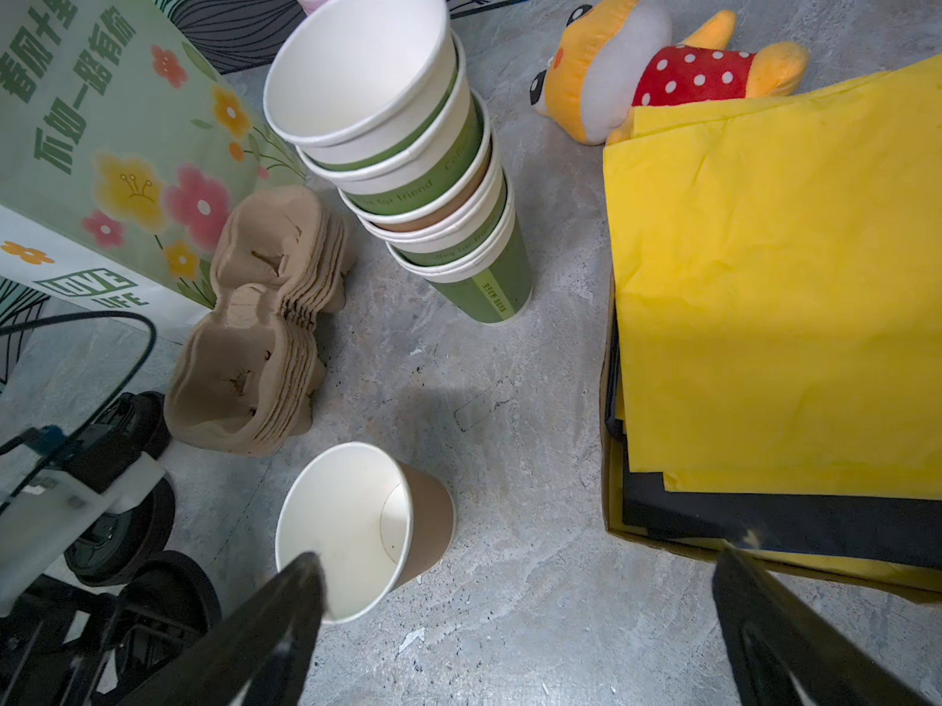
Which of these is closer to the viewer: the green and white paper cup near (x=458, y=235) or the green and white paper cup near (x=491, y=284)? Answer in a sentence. The green and white paper cup near (x=458, y=235) is nearer.
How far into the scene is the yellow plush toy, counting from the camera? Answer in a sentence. Its depth is about 31.0 cm.
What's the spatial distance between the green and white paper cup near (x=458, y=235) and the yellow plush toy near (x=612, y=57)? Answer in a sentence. It's about 21.1 cm.
